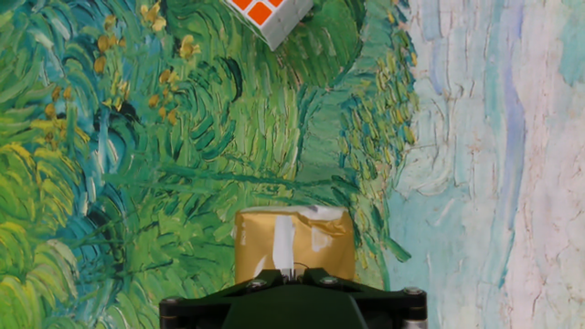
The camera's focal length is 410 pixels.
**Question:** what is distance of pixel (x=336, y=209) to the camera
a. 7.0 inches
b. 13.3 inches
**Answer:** b. 13.3 inches

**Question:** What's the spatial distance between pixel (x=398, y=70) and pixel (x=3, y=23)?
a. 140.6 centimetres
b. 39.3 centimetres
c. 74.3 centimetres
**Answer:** b. 39.3 centimetres

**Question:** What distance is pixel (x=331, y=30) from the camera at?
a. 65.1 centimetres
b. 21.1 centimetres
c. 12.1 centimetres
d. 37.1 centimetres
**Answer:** d. 37.1 centimetres

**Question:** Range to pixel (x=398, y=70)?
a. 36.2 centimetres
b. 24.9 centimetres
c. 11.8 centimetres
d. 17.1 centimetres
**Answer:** a. 36.2 centimetres

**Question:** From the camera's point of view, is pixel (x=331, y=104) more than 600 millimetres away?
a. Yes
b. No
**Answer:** b. No

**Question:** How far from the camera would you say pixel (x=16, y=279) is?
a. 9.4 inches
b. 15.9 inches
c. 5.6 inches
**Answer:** b. 15.9 inches

